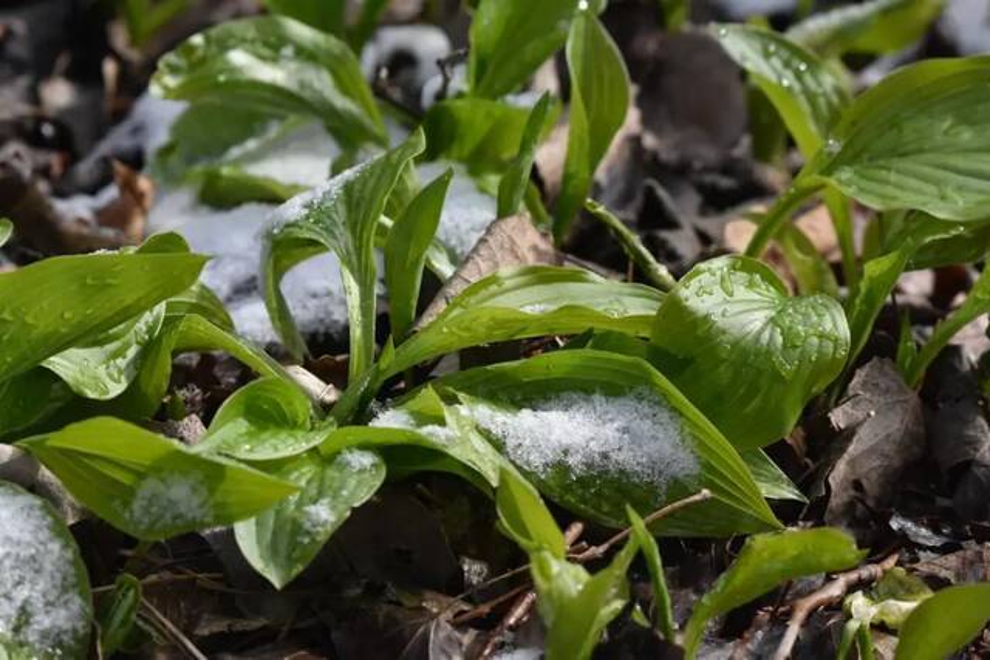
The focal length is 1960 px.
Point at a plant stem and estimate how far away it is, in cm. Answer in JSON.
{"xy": [633, 248], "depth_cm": 76.6}
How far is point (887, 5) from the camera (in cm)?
97.5
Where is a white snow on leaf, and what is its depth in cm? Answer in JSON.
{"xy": [594, 436], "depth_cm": 63.2}
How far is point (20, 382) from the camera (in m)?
0.643
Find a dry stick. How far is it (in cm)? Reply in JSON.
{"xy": [647, 521], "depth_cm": 61.1}
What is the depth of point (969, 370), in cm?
74.6
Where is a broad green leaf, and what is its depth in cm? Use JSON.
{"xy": [628, 436], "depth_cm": 63.0}
